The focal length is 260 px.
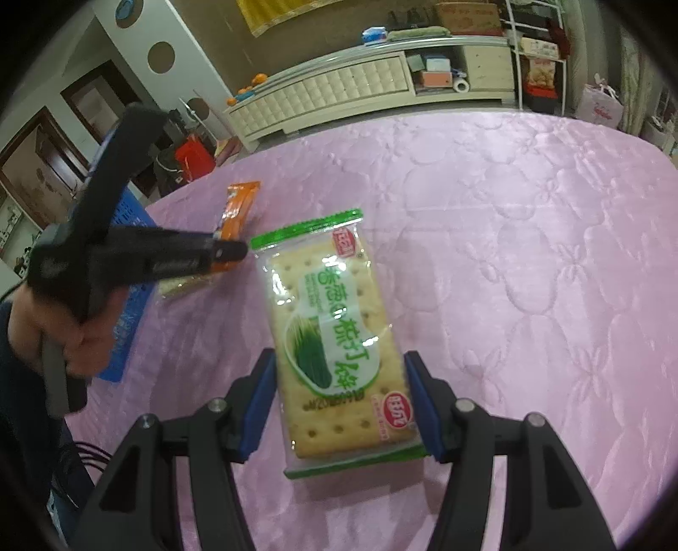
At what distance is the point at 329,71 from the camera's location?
100.3 cm

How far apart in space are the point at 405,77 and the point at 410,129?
3.867 ft

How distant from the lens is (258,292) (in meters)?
0.21

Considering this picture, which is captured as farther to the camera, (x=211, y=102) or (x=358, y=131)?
(x=211, y=102)

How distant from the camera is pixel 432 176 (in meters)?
0.21

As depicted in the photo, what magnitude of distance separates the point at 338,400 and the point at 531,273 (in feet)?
0.47

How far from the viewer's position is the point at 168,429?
0.208 ft

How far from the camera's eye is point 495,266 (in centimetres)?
14.8

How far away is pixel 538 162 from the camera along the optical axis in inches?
6.92

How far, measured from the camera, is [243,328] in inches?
7.62

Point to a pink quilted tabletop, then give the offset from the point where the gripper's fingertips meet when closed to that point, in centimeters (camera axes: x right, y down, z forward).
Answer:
(530, 263), offset (12.7, -5.4, 1.0)

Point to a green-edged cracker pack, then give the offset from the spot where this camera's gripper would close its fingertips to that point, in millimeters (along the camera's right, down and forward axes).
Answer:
(339, 335), offset (-1, -16, -19)

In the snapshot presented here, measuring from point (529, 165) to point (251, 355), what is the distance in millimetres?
298

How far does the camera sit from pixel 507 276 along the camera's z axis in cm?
14.2

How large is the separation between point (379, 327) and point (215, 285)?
0.18 metres

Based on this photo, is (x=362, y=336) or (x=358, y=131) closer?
(x=362, y=336)

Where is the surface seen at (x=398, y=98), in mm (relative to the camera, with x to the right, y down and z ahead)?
(317, -1022, 1091)

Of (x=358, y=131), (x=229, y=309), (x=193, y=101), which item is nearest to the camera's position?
(x=229, y=309)

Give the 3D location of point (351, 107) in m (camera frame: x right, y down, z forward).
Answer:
(0.063, -1.006, 1.190)
